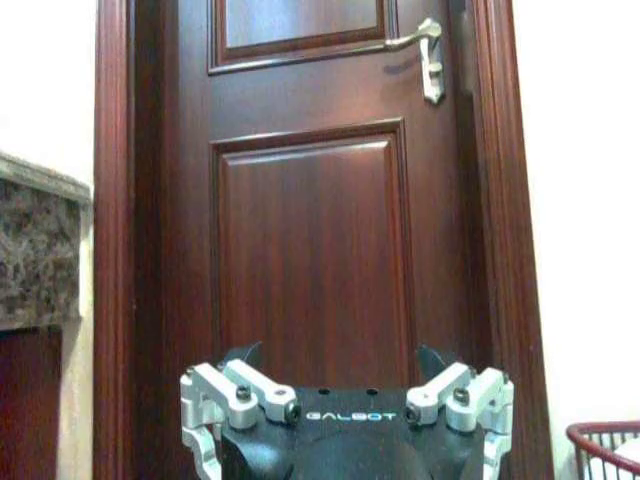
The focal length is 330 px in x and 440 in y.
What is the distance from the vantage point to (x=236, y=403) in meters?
0.13

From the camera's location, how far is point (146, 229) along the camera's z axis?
69.2 cm

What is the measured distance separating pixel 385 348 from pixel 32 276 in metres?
0.66

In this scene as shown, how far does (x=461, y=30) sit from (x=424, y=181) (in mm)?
245

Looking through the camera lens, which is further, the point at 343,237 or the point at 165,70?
the point at 165,70

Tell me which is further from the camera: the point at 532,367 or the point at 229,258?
the point at 229,258

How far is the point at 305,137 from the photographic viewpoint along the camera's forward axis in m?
0.74

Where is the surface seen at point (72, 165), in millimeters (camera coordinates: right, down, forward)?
(-523, -120, 659)

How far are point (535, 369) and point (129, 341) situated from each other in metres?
0.75

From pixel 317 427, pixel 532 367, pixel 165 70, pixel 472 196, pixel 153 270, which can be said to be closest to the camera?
pixel 317 427

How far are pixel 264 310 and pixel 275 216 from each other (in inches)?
6.33

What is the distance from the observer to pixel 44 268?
570 mm

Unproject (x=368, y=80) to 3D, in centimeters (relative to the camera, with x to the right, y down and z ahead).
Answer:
(9.9, -28.1, 74.2)

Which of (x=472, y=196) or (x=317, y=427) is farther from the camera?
(x=472, y=196)

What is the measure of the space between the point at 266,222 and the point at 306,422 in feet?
2.07

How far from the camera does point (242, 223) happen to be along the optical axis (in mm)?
741

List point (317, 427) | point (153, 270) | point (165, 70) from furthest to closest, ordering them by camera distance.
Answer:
point (165, 70) > point (153, 270) > point (317, 427)

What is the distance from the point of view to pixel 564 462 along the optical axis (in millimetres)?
539

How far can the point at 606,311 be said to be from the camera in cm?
55.9

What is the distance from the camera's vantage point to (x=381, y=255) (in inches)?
27.85

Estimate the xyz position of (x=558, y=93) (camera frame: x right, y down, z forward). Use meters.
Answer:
(0.437, -0.210, 0.602)

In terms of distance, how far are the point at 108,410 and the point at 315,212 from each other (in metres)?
0.50

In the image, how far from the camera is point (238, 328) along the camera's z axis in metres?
0.72
